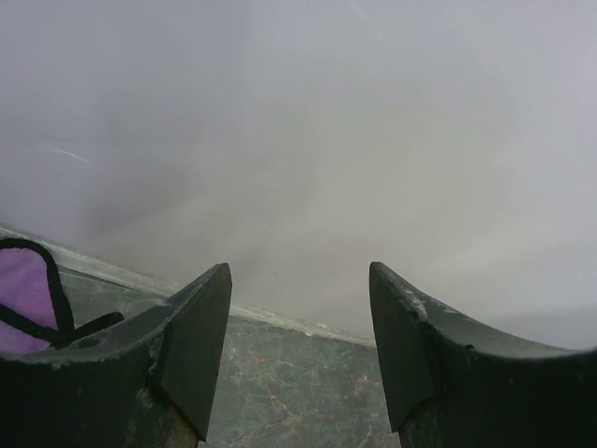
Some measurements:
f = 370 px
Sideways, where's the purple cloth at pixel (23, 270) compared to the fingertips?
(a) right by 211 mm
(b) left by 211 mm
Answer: (b)
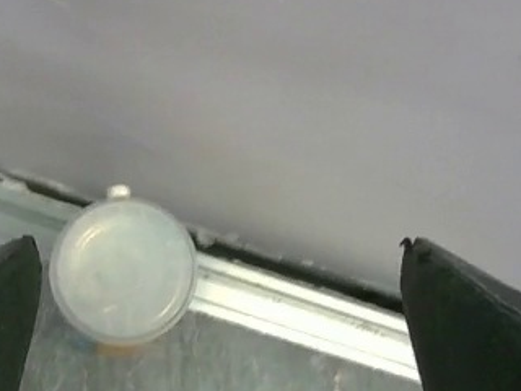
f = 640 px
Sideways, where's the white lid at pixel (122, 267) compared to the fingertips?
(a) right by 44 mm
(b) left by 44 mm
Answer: (b)
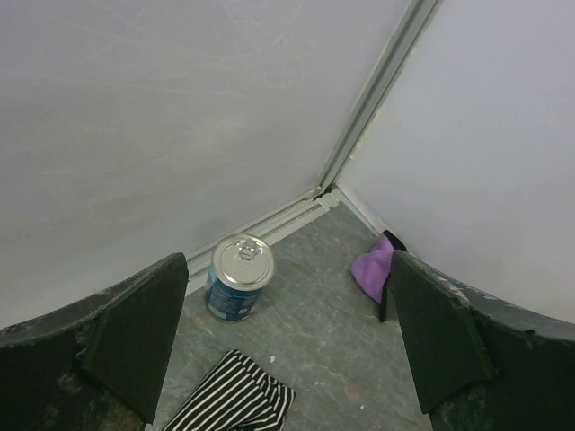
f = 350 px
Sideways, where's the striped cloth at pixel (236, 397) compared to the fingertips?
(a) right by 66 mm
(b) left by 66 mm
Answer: (b)
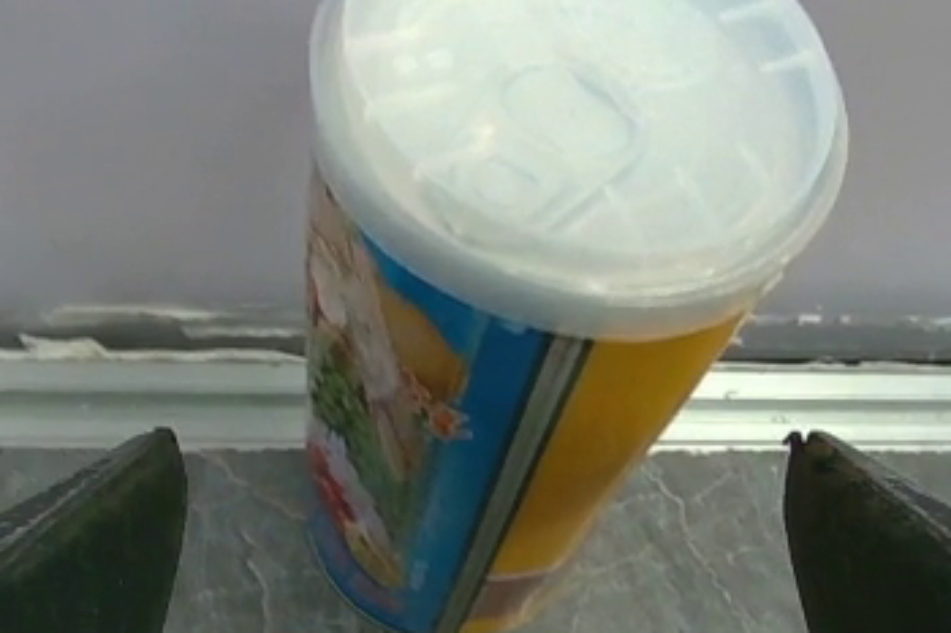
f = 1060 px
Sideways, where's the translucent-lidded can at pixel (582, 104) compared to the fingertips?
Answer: right by 12 mm
